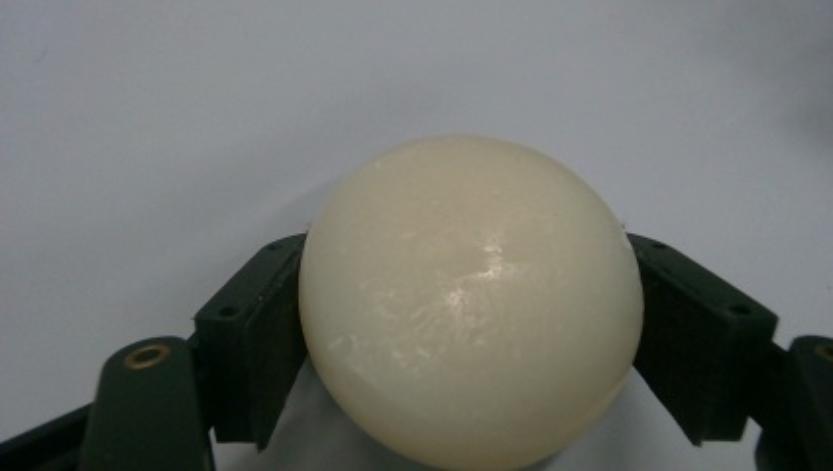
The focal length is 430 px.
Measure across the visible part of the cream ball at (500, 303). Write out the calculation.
Actual size ≈ 5.8 cm
Opposite edges: (301, 303), (641, 303)
Apparent size = 641 - 301 = 340 px
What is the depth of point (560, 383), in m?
0.064
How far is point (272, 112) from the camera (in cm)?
13.7
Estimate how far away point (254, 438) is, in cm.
6.8
